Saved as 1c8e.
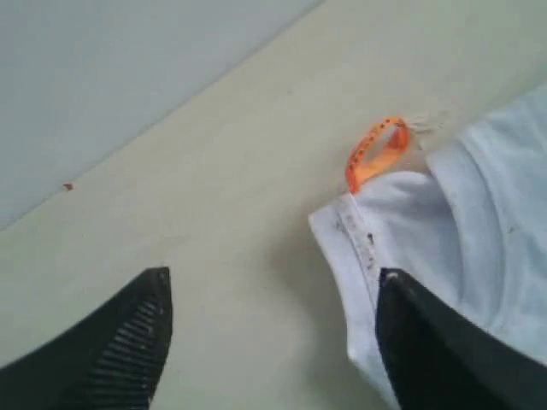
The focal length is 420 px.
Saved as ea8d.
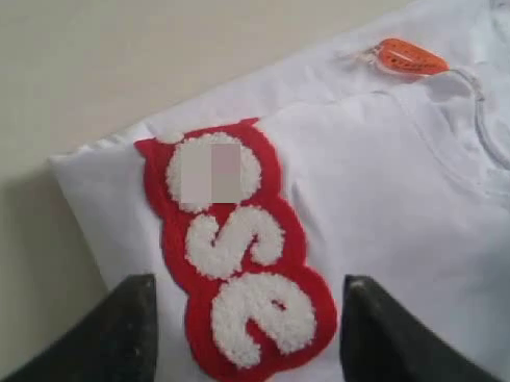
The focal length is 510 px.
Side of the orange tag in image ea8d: right.
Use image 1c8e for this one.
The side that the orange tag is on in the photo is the right.
